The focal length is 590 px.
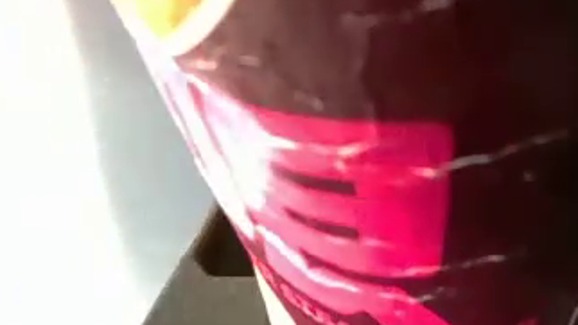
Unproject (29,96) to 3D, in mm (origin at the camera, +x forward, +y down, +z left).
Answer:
(291, -31, 116)

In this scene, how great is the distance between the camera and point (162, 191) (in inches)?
9.55

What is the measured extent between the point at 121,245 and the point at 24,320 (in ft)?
0.127

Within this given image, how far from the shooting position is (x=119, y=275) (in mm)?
227

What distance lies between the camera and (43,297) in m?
0.231

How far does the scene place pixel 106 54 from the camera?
0.295m

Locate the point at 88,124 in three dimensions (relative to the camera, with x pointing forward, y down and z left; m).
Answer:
(0.272, -0.017, 0.085)

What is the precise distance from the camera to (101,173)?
256 millimetres

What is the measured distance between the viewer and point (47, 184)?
0.260m

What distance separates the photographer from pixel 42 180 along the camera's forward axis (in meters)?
0.261

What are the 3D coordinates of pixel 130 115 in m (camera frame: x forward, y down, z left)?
(0.270, -0.021, 0.067)

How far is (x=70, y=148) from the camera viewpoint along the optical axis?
26.7 centimetres

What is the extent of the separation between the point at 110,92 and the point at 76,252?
0.078m

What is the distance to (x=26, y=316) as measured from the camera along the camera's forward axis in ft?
0.750
